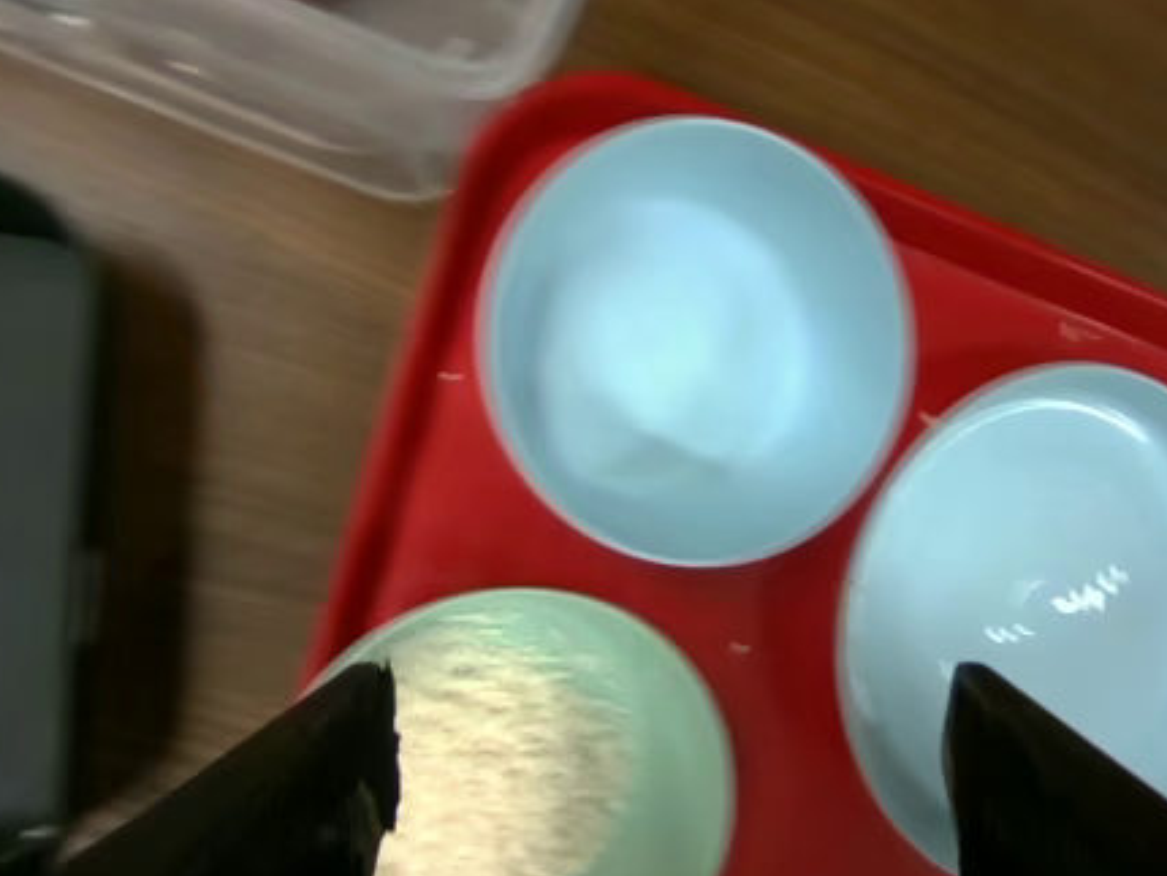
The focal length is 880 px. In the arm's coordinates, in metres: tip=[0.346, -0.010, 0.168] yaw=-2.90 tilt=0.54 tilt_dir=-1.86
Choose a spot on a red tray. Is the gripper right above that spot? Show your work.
Red tray: pixel (454, 532)
Where the gripper would land: (501, 513)
Error right in the picture: about -0.014 m
Error up in the picture: about -0.006 m
Picture right, in the arm's axes = (cos(yaw), sin(yaw)) = (cos(-2.90), sin(-2.90)) = (-0.971, -0.239)
Picture up, in the arm's axes = (-sin(yaw), cos(yaw)) = (0.239, -0.971)
Move = error right * picture right + error up * picture up = -0.014 * (-0.971, -0.239) + (-0.006) * (0.239, -0.971) = (0.012, 0.009) m
New position = tip + move = (0.346, -0.010) + (0.012, 0.009) = (0.358, -0.001) m
Length of the move = sqrt(0.012^2 + 0.009^2) = 0.015 m
Lined up (within 0.02 m)? 0.015 < 0.02, so yes
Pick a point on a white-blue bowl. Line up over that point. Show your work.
White-blue bowl: pixel (696, 313)
Where the gripper would land: (501, 513)
Error right in the picture: about 0.060 m
Error up in the picture: about 0.063 m
Picture right, in the arm's axes = (cos(yaw), sin(yaw)) = (cos(-2.90), sin(-2.90)) = (-0.971, -0.239)
Picture up, in the arm's axes = (-sin(yaw), cos(yaw)) = (0.239, -0.971)
Move = error right * picture right + error up * picture up = 0.060 * (-0.971, -0.239) + 0.063 * (0.239, -0.971) = (-0.043, -0.076) m
New position = tip + move = (0.346, -0.010) + (-0.043, -0.076) = (0.303, -0.086) m
Length of the move = sqrt((-0.043)^2 + (-0.076)^2) = 0.087 m
Lined up already (within 0.02 m)? 0.087 >= 0.02, so no
